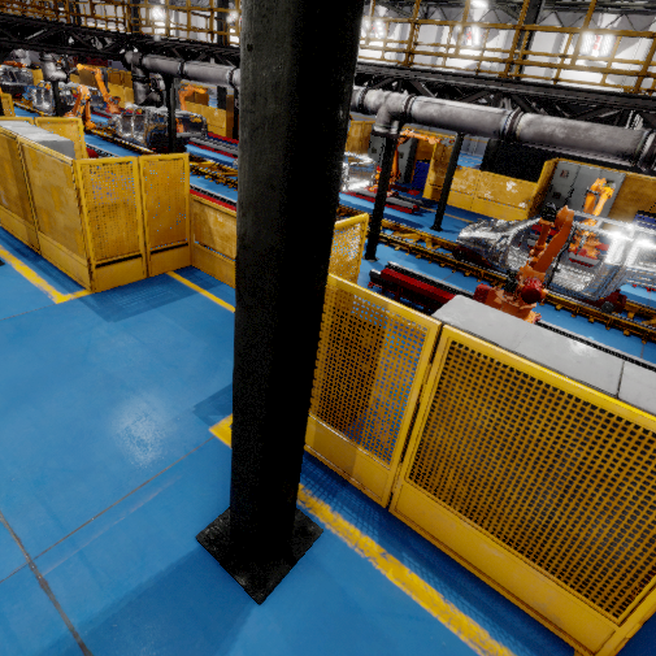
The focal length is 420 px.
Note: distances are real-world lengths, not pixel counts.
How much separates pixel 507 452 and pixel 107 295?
6.69 meters

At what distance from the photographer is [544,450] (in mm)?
3304

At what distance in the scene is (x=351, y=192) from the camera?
15027mm

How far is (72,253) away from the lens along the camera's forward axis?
7238 millimetres

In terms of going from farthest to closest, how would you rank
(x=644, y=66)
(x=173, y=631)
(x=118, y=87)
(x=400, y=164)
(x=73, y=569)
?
(x=118, y=87), (x=400, y=164), (x=644, y=66), (x=73, y=569), (x=173, y=631)

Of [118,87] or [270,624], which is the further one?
[118,87]

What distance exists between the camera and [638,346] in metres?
8.08

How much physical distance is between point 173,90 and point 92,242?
26.7 ft

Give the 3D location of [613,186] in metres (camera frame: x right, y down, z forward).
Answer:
(7.01, -3.50, 9.87)

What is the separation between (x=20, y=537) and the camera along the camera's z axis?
379 centimetres

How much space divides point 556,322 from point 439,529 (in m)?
6.03

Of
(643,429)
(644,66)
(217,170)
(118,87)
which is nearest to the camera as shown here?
(643,429)

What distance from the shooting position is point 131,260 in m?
7.53

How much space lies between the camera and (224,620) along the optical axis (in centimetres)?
347

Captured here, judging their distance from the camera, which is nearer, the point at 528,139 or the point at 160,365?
the point at 160,365

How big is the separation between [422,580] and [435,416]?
4.97 feet

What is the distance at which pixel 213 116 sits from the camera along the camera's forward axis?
864 inches

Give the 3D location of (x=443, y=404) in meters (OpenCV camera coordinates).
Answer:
(0.97, 0.63, 3.55)

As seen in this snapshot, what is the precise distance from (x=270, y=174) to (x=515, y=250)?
10.0 meters

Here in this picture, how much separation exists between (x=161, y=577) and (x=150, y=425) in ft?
5.78

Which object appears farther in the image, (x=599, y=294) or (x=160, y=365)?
(x=599, y=294)

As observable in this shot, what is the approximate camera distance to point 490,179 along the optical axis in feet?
48.0

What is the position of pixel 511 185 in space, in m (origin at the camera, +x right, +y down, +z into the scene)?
(6.50, -5.11, 14.28)
